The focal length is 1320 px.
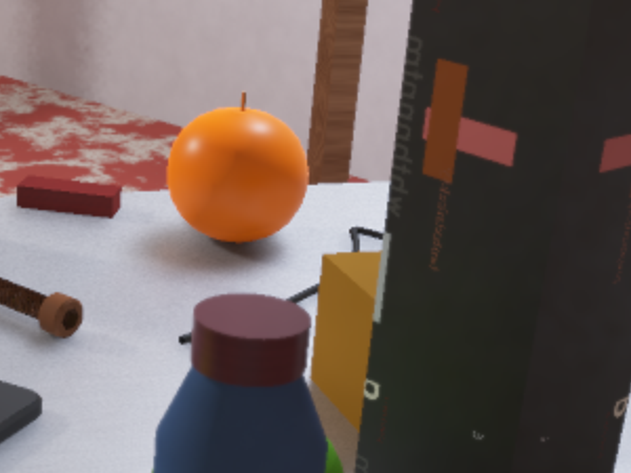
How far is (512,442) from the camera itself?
0.405 meters

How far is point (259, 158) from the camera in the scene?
0.693 metres

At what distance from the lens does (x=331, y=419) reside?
535 millimetres

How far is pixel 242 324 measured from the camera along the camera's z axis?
32.6 centimetres

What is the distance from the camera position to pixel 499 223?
1.296ft
